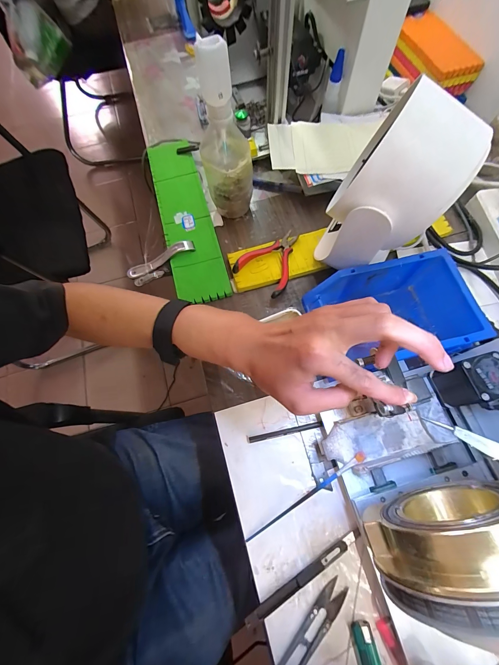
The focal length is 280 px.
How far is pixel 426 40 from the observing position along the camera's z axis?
51.6 centimetres

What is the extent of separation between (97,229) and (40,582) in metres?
1.37

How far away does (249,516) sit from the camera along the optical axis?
1.054 ft

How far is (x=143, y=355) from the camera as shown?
1.17 m

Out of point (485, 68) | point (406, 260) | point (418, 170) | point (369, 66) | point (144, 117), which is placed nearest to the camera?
point (418, 170)

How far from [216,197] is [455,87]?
482mm

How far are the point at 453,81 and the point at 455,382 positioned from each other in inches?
21.37

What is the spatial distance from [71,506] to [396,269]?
488mm

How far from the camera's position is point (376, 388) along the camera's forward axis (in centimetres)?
20.5

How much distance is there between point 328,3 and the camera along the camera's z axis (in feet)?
1.31

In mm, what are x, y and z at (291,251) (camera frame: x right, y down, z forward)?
(65, -127, 434)

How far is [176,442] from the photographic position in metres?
0.46

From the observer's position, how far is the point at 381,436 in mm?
327

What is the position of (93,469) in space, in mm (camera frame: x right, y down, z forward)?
(-201, 176, 357)

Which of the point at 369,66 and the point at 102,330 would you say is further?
the point at 369,66

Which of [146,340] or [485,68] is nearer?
[146,340]

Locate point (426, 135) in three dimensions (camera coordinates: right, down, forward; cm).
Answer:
(15.9, -17.8, 25.2)

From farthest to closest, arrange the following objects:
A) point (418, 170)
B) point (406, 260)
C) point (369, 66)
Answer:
1. point (369, 66)
2. point (406, 260)
3. point (418, 170)

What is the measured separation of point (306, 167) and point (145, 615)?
66.6 cm

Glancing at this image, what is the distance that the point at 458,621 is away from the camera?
0.14 m

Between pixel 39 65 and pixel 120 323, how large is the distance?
1.61m

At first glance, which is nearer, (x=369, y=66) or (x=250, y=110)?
(x=369, y=66)

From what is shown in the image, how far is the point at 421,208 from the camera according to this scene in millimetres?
281
